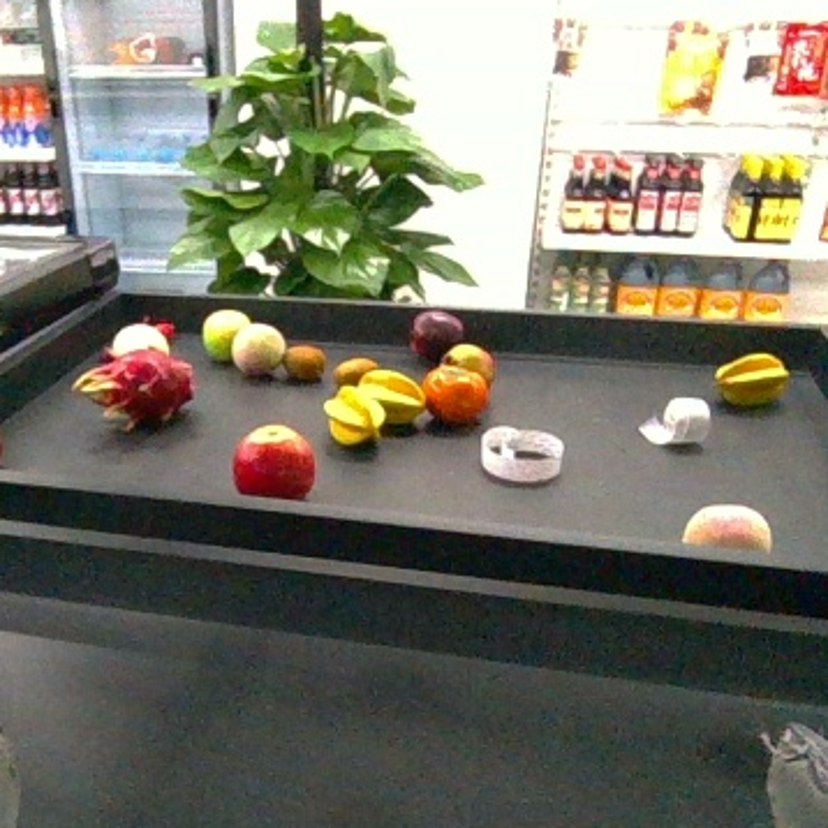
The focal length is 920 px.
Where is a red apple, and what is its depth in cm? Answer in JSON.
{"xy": [276, 461], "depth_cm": 101.0}
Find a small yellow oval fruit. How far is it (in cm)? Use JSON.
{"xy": [752, 380], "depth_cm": 127.6}
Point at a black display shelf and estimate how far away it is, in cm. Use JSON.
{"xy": [597, 496], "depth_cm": 105.7}
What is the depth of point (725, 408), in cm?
128.7
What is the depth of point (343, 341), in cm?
152.6
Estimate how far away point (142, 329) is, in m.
1.349
